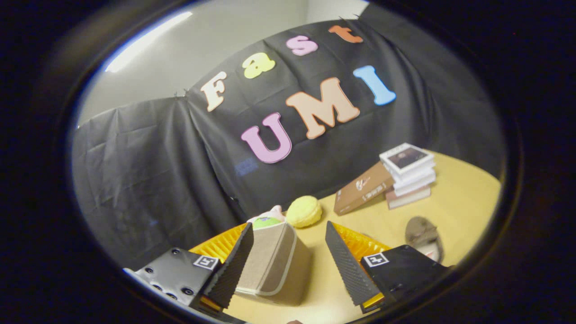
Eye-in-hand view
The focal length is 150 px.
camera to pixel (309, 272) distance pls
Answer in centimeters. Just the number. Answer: 33.6
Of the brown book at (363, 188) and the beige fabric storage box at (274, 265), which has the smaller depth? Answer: beige fabric storage box
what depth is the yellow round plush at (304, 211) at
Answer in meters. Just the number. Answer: 0.574
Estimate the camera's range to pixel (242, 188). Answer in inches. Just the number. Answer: 39.9
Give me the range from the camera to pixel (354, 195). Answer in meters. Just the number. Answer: 0.554
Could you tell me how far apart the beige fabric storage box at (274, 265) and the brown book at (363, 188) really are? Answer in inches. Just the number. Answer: 18.5
